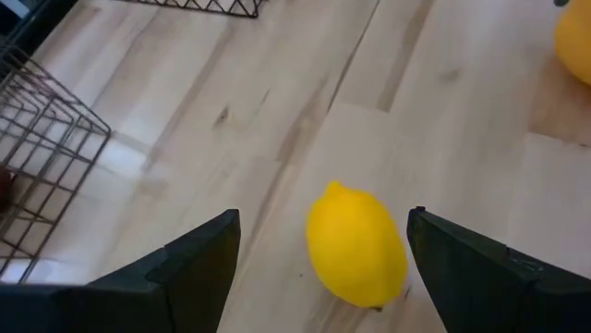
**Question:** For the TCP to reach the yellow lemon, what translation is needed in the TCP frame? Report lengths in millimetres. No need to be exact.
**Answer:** The fingertips need to go 18 millimeters right, 30 millimeters down and 30 millimeters forward.

